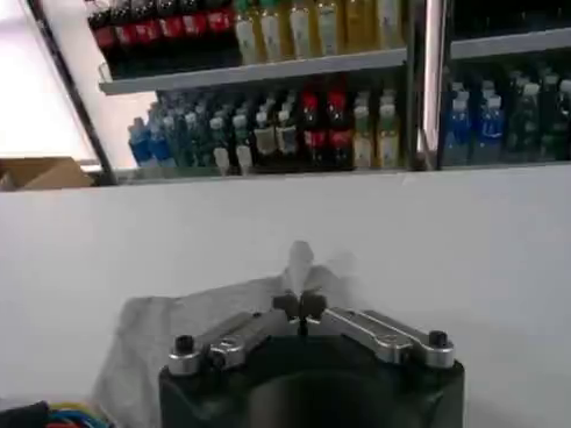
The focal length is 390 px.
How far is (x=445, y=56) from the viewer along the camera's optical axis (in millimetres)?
852

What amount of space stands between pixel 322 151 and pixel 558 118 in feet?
1.991

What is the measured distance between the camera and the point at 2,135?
2218 millimetres

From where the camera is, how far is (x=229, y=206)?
33.2cm

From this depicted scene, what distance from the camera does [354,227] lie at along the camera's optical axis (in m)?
0.280

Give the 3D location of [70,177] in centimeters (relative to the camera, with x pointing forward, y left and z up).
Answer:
(194.9, 108.7, 18.4)

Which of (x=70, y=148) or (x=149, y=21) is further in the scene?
(x=70, y=148)

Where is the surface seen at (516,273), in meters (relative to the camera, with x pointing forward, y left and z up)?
(0.221, -0.135, -0.035)

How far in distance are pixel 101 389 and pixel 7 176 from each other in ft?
7.935

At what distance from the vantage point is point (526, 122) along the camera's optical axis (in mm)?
968

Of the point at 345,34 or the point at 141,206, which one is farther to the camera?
the point at 345,34

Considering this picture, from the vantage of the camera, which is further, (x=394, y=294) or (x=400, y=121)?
(x=400, y=121)

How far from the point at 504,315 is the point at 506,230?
0.074 metres

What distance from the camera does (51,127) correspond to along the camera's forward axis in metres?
2.119

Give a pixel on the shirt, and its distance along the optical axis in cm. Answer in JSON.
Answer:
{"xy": [163, 320], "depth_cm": 23.4}

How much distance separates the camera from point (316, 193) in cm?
32.6

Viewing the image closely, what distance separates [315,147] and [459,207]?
0.863 metres

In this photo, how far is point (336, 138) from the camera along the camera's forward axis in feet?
3.583
